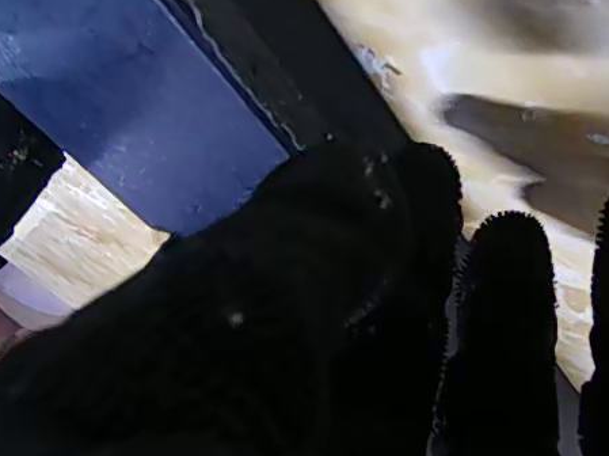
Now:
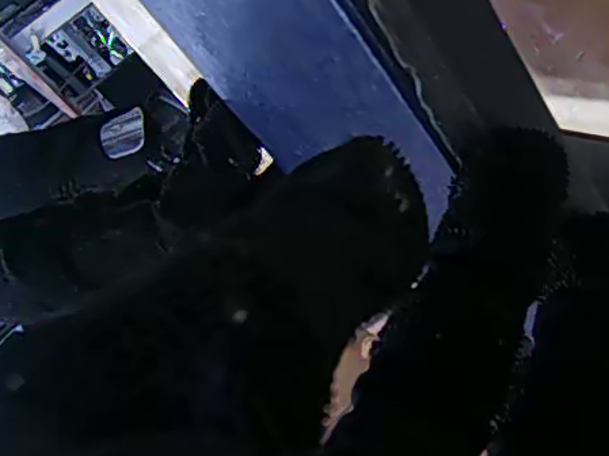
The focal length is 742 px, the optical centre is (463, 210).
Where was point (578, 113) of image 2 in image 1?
hidden
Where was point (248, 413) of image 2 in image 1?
on the gripper
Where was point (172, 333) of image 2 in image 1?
on the gripper
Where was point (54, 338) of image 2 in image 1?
on the gripper
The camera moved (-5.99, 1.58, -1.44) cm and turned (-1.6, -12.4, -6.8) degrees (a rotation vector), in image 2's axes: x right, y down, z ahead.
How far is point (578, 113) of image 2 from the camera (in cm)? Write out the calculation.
Match in image 1: hidden, so can't triangulate
Depth ≈ 27.6 cm
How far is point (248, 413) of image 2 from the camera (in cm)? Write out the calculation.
Match in image 1: it moves with the camera, so can't triangulate
Depth ≈ 6.7 cm
